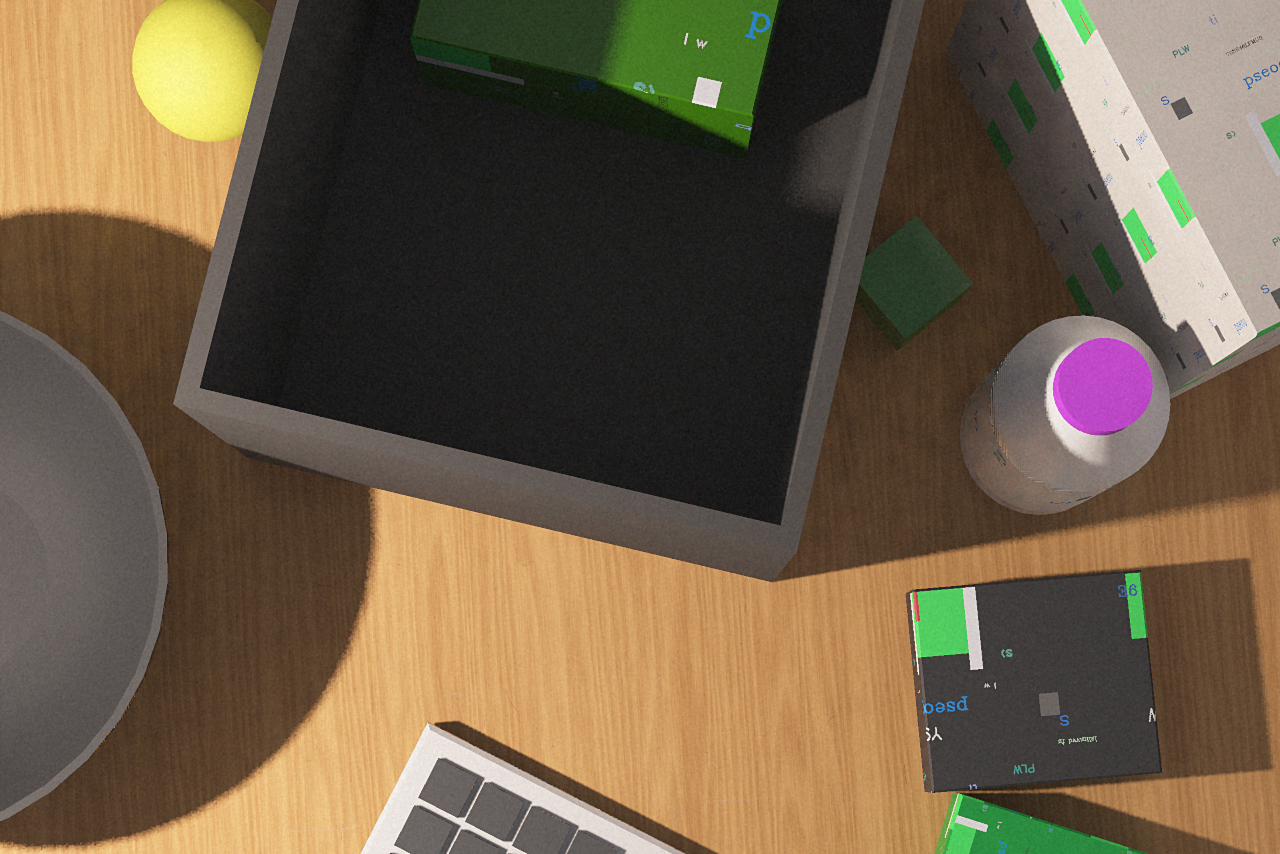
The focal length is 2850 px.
(1) What's the depth to the box at pixel (1033, 681)? Reply in plain English.
Solution: Depth: 102.1 cm.
(2) How far apart are pixel (950, 658) and the box at pixel (1033, 681) in real space, point to point? Reply in plain English.
Solution: Straight line: 3.1 cm.
(3) What distance is the cube at pixel (909, 283) from the camera at? Reply in plain English.
Solution: Roughly 103.3 cm from the viewpoint.
(4) Based on this photo, what's the distance between the bottle at pixel (1065, 415) and the cube at pixel (909, 283)? Reply in plain English.
Solution: Roughly 13.6 cm in a straight line.
(5) Determine the distance from the ball at pixel (201, 65) to pixel (139, 42). Reply in plain English.
Solution: About 3.0 cm, straight-line.
